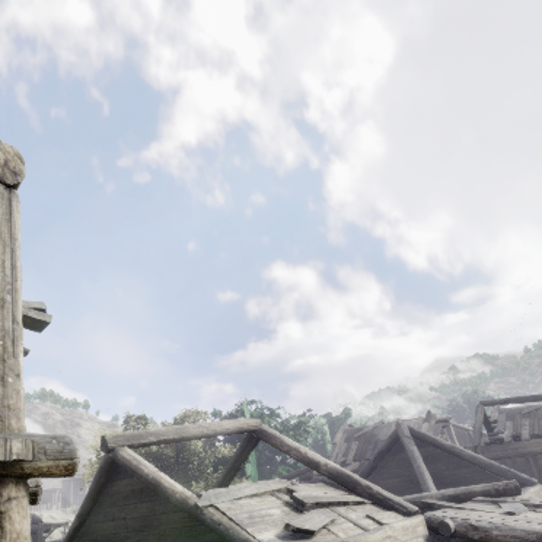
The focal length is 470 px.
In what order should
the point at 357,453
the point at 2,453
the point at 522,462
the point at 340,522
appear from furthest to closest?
1. the point at 357,453
2. the point at 522,462
3. the point at 340,522
4. the point at 2,453

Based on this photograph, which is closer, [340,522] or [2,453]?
[2,453]

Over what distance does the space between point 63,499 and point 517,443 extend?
60.5 meters

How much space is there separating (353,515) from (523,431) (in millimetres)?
20692

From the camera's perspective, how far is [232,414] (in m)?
39.4

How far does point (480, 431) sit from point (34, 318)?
1122 inches

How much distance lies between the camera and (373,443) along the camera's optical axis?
3163 centimetres

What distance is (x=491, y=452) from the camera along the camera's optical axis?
85.2 feet

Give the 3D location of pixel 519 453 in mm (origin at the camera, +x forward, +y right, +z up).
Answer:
(25235, 13035, -9921)

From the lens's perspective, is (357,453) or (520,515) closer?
(520,515)

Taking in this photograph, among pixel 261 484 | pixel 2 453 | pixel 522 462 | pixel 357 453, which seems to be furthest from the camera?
pixel 357 453

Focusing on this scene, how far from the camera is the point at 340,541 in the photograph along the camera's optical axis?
800 cm

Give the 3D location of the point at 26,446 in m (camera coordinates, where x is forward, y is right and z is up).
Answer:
(2.60, -1.52, -1.09)

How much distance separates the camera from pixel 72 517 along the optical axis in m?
47.3

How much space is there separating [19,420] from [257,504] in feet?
23.1

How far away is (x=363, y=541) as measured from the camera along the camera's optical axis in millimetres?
8470

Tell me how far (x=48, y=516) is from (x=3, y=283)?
55318mm

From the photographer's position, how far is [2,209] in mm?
3821

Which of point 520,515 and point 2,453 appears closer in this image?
point 2,453

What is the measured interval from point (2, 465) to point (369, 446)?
31909 millimetres

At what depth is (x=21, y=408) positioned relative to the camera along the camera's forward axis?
122 inches

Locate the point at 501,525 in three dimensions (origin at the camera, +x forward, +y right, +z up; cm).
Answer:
(953, 473, -531)

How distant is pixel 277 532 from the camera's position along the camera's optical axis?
25.9 feet
